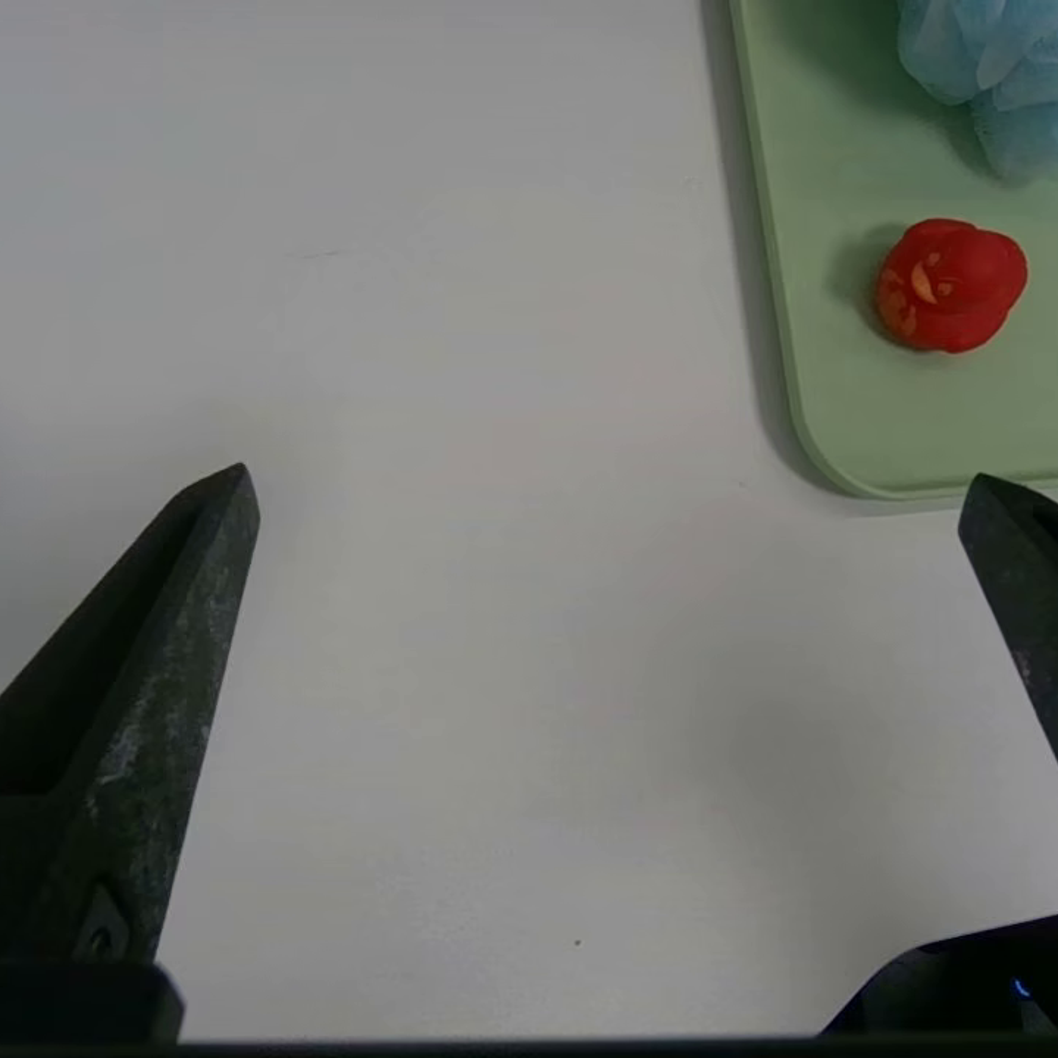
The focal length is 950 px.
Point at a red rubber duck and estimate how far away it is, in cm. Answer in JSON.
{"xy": [954, 276], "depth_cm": 30.8}
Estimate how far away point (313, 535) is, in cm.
27.9
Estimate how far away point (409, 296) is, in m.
0.296
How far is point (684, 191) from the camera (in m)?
0.323
